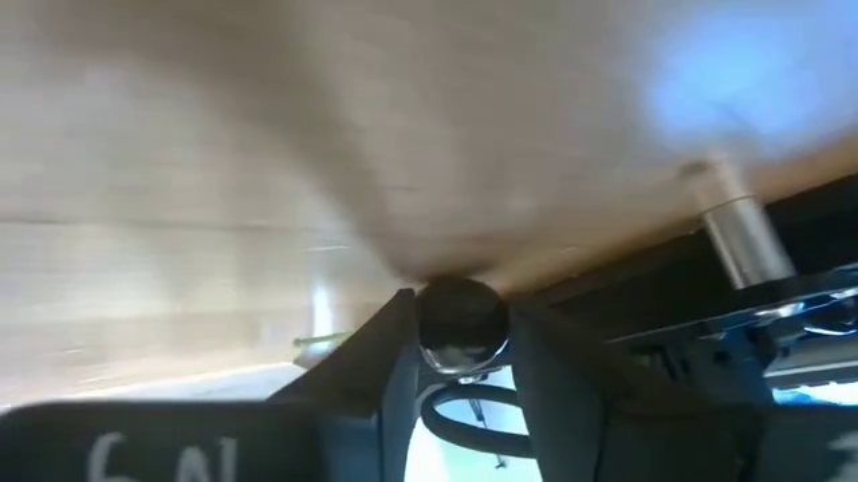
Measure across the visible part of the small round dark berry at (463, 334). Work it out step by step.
True size ≈ 2.5 cm
Edge pixels: (463, 279), (463, 374)
Apparent size = 374 - 279 = 95 px
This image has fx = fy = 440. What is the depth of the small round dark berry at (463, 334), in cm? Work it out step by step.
Distance = focal length * true size / apparent size = 440 * 2.5 / 95 = 11.6 cm
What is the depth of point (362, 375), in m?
0.06
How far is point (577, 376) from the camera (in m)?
0.07
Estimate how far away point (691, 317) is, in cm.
11.4
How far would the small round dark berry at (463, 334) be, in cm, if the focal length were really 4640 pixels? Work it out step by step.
Distance = focal length * true size / apparent size = 4640 * 2.5 / 95 = 122.1 cm
